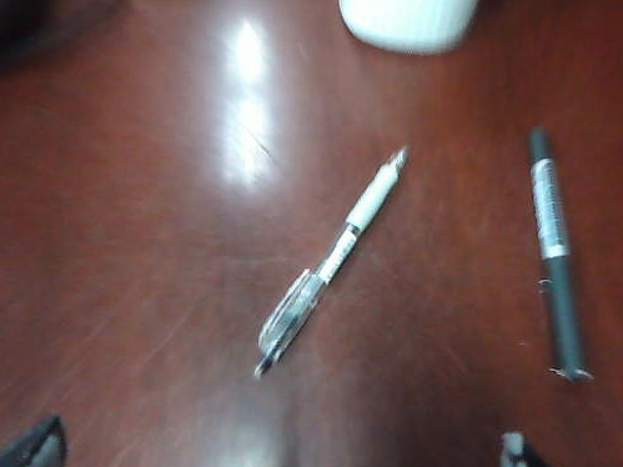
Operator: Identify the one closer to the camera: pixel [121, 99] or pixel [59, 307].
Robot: pixel [59, 307]
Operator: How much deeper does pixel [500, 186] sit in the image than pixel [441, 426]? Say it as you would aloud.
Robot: fifty-three millimetres
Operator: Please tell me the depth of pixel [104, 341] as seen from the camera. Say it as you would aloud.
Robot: two hundred eighty-seven millimetres
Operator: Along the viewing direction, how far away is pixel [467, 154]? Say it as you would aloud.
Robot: three hundred twenty millimetres
